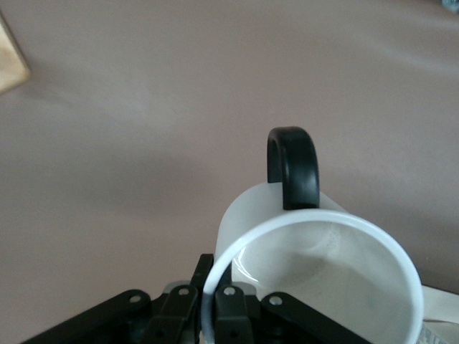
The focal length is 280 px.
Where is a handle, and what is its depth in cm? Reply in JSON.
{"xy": [292, 159], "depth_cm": 11.8}
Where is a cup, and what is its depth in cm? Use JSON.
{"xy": [290, 241], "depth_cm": 18.0}
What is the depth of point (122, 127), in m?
0.43
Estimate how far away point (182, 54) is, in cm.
41.8
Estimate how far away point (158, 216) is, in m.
0.45
